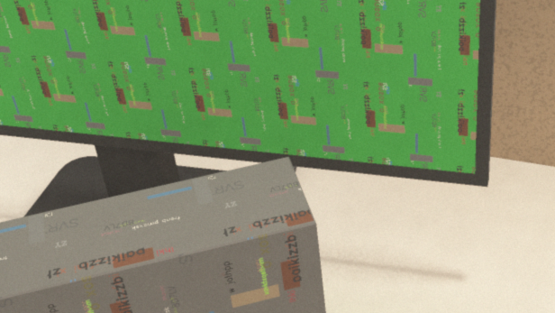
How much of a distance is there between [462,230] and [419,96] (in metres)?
0.178

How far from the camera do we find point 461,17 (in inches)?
22.16

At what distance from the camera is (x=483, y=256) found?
717 millimetres

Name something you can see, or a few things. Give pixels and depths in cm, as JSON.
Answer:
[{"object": "monitor", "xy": [206, 47], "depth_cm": 63.5}]

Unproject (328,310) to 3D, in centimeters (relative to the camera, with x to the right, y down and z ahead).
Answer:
(3.8, 11.5, 69.0)

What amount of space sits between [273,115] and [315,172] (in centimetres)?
17.9

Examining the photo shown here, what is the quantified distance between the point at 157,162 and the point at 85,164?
5.74 inches

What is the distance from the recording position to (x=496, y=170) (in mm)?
798

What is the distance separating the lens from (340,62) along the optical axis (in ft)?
2.001

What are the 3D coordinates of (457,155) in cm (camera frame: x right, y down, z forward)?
(12.3, -0.1, 62.7)

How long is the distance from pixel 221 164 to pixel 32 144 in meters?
0.195

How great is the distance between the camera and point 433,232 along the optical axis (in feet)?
2.445

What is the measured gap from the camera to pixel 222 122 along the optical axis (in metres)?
0.672

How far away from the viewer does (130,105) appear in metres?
0.690

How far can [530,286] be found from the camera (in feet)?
2.254
